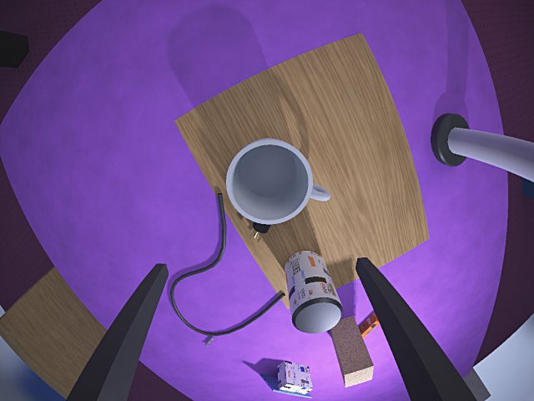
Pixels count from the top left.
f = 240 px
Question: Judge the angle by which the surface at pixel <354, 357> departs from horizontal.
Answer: 90°

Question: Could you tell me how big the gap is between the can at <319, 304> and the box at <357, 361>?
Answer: 13 cm

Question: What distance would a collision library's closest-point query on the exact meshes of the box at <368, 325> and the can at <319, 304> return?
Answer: 18 cm

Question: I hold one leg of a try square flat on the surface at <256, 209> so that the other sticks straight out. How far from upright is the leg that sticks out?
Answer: 89°

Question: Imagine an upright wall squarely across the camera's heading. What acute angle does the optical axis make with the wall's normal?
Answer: 72°

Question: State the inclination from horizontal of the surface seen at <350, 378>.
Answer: 0°

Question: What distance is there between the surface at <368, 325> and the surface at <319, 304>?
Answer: 26 cm

